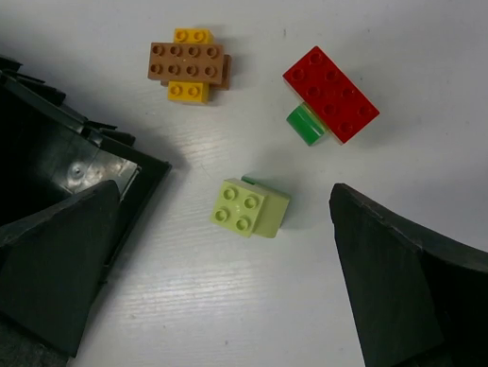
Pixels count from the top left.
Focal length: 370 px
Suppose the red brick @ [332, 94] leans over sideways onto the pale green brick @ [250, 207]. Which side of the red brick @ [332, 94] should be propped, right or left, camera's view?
left
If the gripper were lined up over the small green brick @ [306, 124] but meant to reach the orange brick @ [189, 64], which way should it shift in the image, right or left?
left
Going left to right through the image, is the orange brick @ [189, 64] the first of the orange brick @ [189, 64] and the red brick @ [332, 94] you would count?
yes
